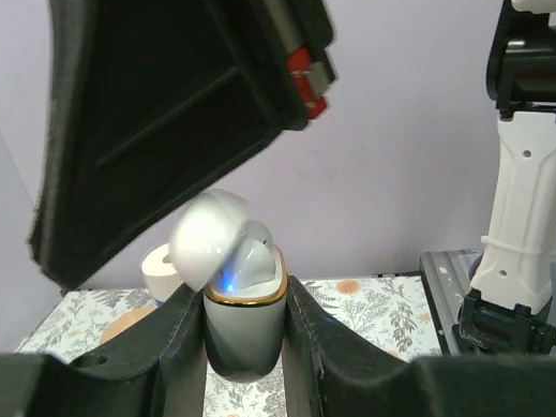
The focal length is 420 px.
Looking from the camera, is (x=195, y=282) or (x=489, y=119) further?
(x=489, y=119)

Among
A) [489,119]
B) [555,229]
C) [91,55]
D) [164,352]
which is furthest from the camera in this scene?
[489,119]

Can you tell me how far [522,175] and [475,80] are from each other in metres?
0.30

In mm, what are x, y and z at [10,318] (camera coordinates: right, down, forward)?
(-499, 205, 735)

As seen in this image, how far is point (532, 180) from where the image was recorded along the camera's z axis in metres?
0.39

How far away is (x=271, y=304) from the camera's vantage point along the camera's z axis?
0.11 m

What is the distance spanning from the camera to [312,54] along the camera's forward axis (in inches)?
4.75

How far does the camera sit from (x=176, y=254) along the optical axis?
10.6 cm

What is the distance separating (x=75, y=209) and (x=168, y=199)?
0.088 ft

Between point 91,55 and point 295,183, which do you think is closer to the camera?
point 91,55

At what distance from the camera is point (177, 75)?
122 millimetres

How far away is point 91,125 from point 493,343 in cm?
47.4

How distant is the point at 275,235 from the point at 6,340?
20.97 inches

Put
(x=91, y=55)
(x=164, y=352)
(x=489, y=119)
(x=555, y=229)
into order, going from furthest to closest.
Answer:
(x=489, y=119), (x=555, y=229), (x=91, y=55), (x=164, y=352)

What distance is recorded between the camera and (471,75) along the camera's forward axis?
638 mm

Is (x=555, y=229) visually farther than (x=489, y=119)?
No

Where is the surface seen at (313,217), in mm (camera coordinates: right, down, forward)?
(63, 16, 768)

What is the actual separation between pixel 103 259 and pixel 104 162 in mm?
29

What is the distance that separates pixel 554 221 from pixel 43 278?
86.8 centimetres

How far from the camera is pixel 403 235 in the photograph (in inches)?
30.37

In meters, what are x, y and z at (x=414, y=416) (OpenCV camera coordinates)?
(0.013, 0.020, 0.039)

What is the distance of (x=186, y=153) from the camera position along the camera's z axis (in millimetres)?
129

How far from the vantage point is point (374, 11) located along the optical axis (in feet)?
2.00
